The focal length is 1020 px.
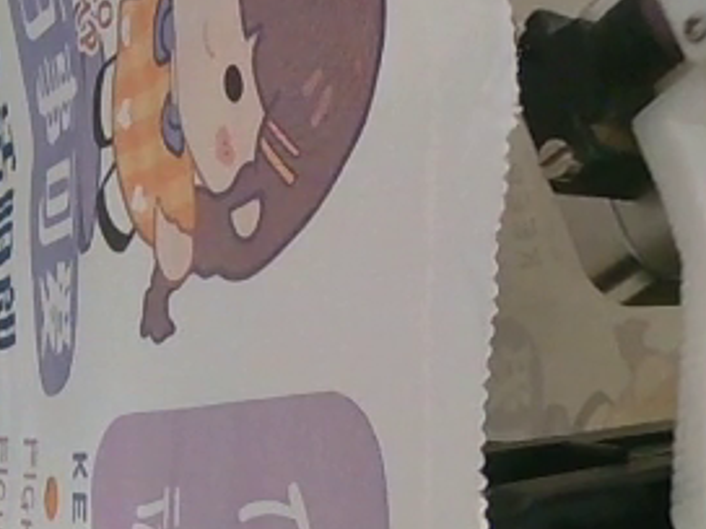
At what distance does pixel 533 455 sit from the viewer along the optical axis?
125mm

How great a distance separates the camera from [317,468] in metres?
0.119

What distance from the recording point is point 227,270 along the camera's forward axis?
0.452ft

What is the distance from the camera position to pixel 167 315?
15.3 centimetres

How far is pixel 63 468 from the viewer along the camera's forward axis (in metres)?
0.187

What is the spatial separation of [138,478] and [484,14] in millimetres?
94

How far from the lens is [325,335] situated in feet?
0.391

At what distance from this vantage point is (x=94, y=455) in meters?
0.175

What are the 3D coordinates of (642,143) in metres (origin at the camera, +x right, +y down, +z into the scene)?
(0.035, -0.015, 0.123)

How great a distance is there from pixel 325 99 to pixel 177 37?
40 millimetres

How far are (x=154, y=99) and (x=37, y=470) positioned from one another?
8.2cm

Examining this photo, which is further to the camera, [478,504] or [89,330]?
[89,330]

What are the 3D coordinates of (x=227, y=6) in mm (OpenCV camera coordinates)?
(-16, -33, 140)

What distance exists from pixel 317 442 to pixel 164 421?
0.041m

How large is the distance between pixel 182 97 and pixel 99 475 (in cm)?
6.6

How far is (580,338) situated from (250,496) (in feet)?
0.457

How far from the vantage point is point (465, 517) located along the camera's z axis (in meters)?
0.098

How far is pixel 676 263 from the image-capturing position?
132mm

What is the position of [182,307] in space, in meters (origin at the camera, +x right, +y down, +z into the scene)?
(-0.024, 0.006, 0.149)
